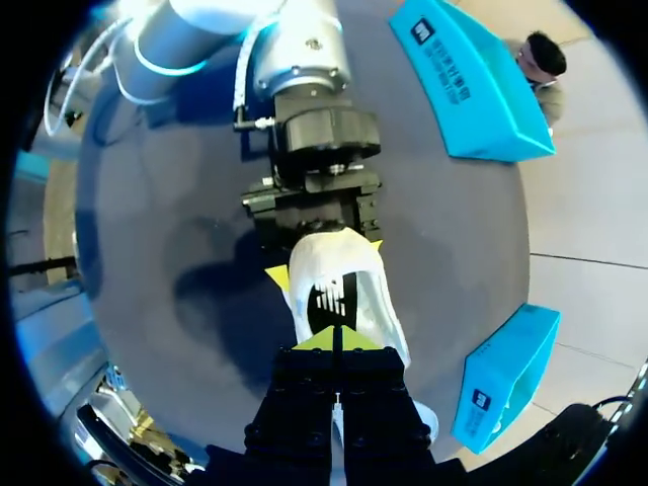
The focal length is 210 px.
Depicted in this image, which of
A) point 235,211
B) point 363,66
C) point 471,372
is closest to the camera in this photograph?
point 235,211

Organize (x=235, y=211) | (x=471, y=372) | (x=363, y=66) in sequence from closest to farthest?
(x=235, y=211)
(x=363, y=66)
(x=471, y=372)

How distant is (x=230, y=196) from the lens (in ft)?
0.706

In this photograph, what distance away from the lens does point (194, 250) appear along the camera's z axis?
20.5 cm

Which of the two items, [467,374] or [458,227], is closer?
[458,227]

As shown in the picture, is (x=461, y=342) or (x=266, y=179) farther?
(x=461, y=342)

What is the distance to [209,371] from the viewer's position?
0.695ft

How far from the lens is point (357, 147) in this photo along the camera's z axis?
11.9 cm

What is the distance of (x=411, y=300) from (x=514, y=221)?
0.372 m

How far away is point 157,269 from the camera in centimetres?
18.9

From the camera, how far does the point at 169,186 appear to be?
0.620 ft

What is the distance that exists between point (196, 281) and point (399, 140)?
1.085ft

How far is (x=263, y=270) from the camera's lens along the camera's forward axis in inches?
9.13

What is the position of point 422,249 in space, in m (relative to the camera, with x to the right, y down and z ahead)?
(0.124, 0.001, 0.297)

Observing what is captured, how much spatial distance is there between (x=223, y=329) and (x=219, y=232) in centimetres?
11.7

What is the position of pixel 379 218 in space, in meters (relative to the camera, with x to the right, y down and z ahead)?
(0.053, -0.040, 0.272)

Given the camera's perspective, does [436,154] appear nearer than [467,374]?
Yes

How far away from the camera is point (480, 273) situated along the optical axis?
0.348 meters

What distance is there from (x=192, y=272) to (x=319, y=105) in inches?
8.55

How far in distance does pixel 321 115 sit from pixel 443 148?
0.954 feet

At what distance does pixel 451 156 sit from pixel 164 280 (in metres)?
0.468

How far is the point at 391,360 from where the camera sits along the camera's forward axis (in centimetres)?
8.2

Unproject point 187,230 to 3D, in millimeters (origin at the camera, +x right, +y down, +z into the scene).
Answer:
(-173, -22, 201)
